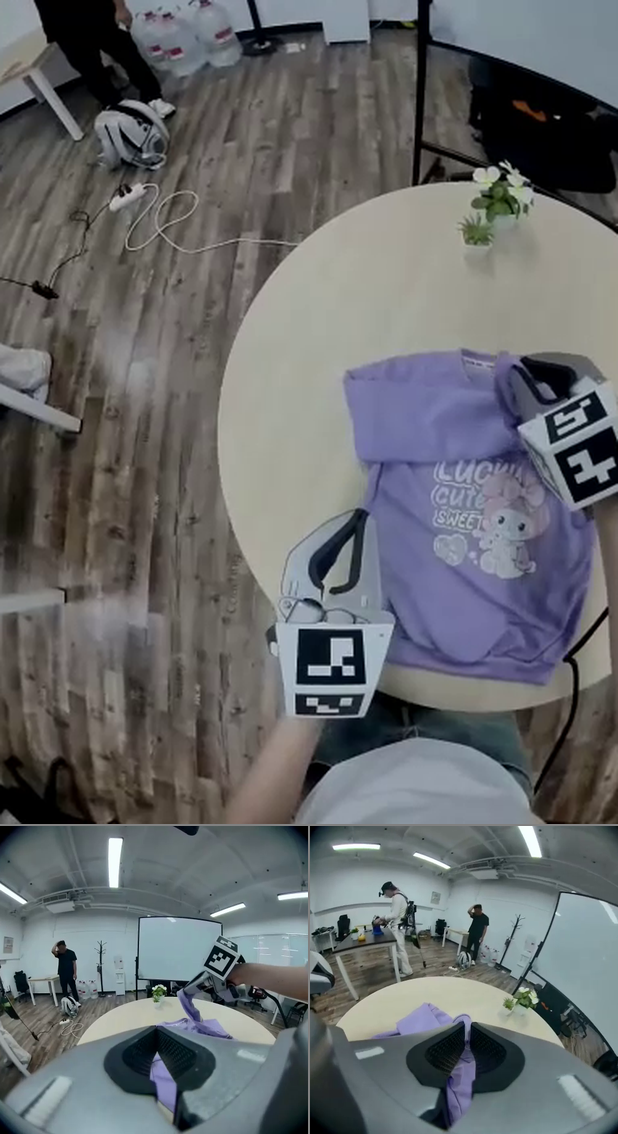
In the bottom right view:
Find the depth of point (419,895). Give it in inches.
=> 114.4in
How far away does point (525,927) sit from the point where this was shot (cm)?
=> 206.8cm
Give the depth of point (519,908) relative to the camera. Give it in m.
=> 2.024m
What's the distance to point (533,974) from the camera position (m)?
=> 2.331m
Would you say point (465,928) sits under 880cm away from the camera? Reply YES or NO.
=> YES
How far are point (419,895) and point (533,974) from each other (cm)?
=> 524.1cm
